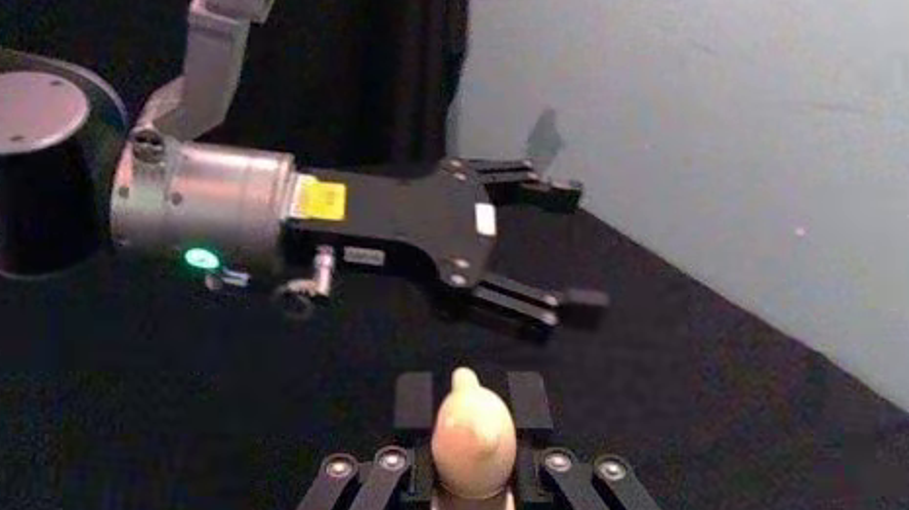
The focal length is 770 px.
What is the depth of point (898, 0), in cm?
46.6
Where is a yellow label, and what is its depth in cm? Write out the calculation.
Pixel: (321, 200)
Endpoints: (293, 194), (347, 205)
Apparent span = √((347 - 293)² + (205 - 194)²) = 55 px
Actual span ≈ 2.5 cm
Depth = focal length · actual span / apparent span = 770 · 2.5 / 55 = 35.0 cm
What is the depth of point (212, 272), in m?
0.36
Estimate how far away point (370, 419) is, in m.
0.43
